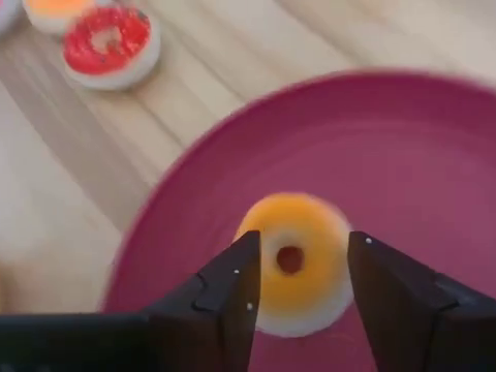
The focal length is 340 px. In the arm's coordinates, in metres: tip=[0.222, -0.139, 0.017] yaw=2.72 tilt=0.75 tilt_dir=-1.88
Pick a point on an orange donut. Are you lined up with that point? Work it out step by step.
Orange donut: pixel (290, 259)
Spot straight below the gripper: (310, 253)
Error right in the image ≈ -0.007 m
Error up in the image ≈ -0.001 m
Image right, in the arm's axes = (cos(yaw), sin(yaw)) = (cos(2.72), sin(2.72)) = (-0.912, 0.409)
Image up, in the arm's axes = (-sin(yaw), cos(yaw)) = (-0.409, -0.912)
Move = error right * image right + error up * image up = -0.007 * (-0.912, 0.409) + (-0.001) * (-0.409, -0.912) = (0.007, -0.002) m
Target = tip + move = (0.222, -0.139) + (0.007, -0.002) = (0.229, -0.141) m
Distance to move = sqrt(0.007^2 + (-0.002)^2) = 0.007 m
Lined up (within 0.02 m)? 0.007 < 0.02, so yes
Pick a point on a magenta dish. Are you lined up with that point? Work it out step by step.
Magenta dish: pixel (487, 176)
Spot straight below the gripper: (310, 253)
Error right in the image ≈ 0.070 m
Error up in the image ≈ 0.029 m
Image right, in the arm's axes = (cos(yaw), sin(yaw)) = (cos(2.72), sin(2.72)) = (-0.912, 0.409)
Image up, in the arm's axes = (-sin(yaw), cos(yaw)) = (-0.409, -0.912)
Move = error right * image right + error up * image up = 0.070 * (-0.912, 0.409) + 0.029 * (-0.409, -0.912) = (-0.076, 0.002) m
Target = tip + move = (0.222, -0.139) + (-0.076, 0.002) = (0.146, -0.137) m
Distance to move = sqrt((-0.076)^2 + 0.002^2) = 0.076 m
Lined up (within 0.02 m)? 0.076 >= 0.02, so no
